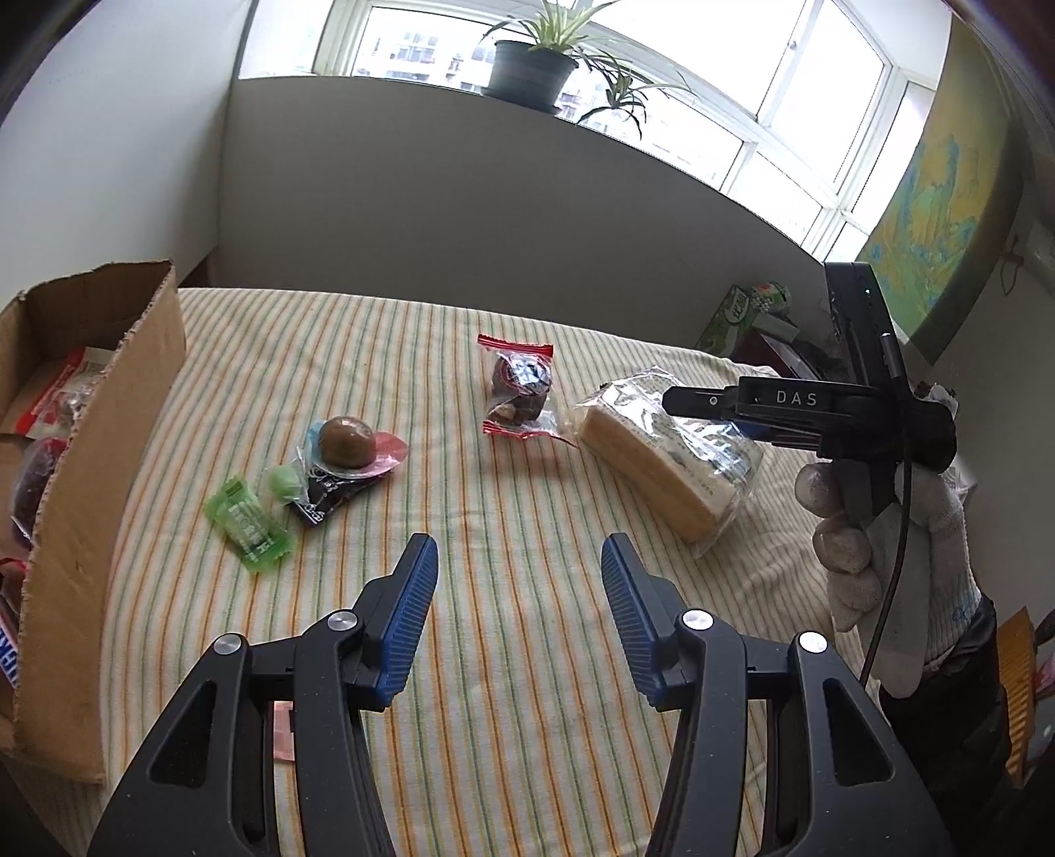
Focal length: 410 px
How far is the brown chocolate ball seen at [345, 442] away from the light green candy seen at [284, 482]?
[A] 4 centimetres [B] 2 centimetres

[A] 4 centimetres

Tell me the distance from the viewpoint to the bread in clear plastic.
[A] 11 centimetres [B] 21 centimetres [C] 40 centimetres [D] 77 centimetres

[B] 21 centimetres

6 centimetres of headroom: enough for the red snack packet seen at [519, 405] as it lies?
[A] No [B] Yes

[B] Yes

